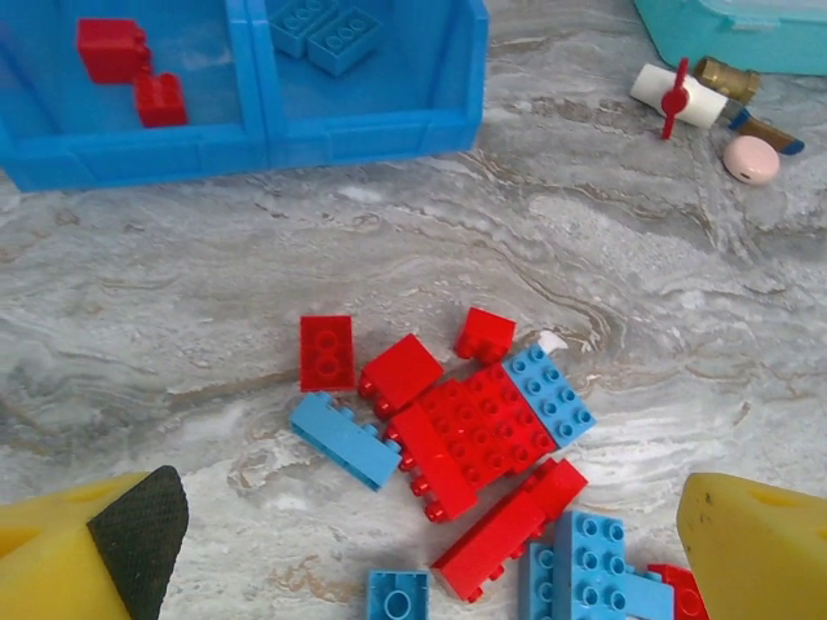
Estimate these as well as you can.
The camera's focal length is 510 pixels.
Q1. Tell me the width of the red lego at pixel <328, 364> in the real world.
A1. Around 3.1 cm.

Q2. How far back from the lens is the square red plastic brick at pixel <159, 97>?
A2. Around 36.5 cm.

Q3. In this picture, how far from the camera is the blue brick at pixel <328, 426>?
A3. Around 27.8 cm.

